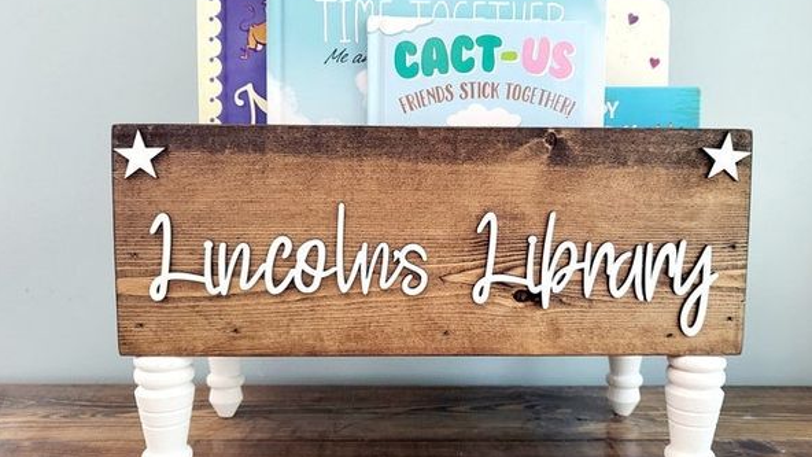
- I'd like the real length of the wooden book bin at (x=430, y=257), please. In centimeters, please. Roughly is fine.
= 38
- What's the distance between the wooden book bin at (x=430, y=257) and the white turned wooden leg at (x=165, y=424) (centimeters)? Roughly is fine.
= 19
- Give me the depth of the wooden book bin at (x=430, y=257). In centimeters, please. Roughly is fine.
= 58
